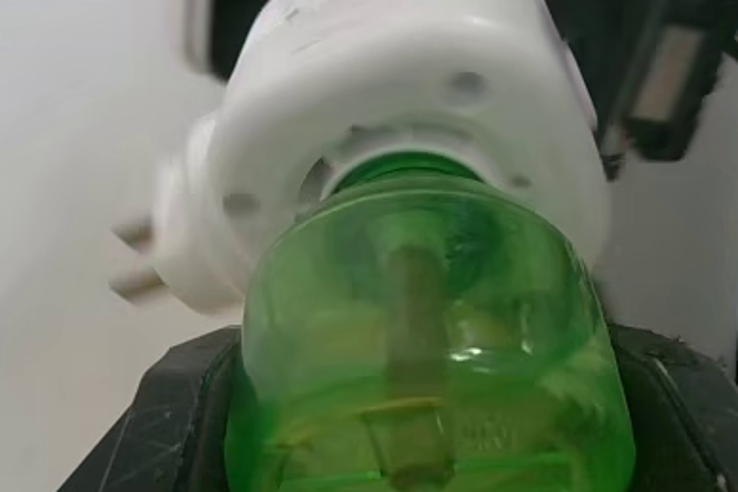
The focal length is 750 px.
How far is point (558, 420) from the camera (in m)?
0.07
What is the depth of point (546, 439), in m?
0.07
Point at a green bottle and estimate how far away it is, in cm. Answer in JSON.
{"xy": [430, 422], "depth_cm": 7.0}
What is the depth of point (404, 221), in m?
0.08
